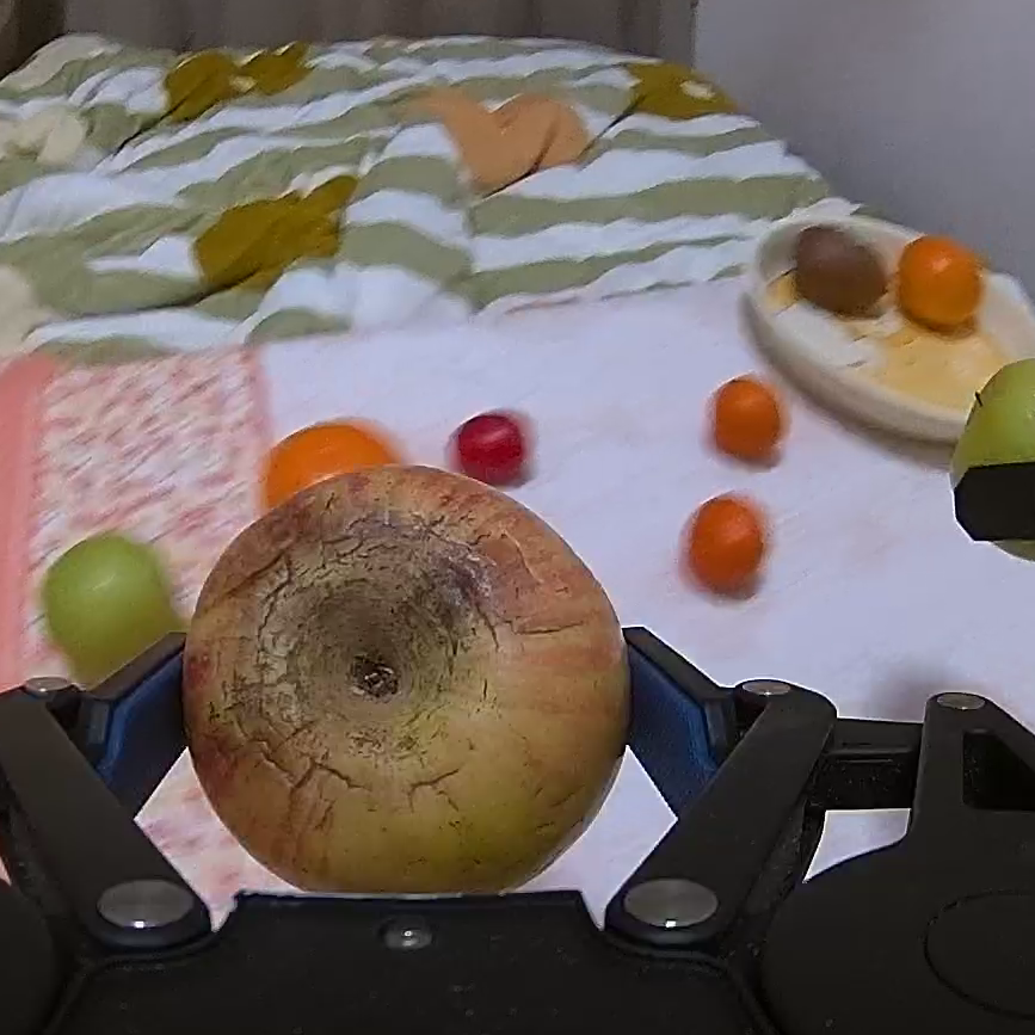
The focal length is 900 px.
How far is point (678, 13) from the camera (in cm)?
140.6
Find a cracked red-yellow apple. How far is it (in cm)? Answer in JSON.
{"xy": [407, 677], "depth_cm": 11.4}
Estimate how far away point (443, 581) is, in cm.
11.9
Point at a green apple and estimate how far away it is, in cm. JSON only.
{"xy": [109, 602], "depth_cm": 28.0}
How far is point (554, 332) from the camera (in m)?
0.463
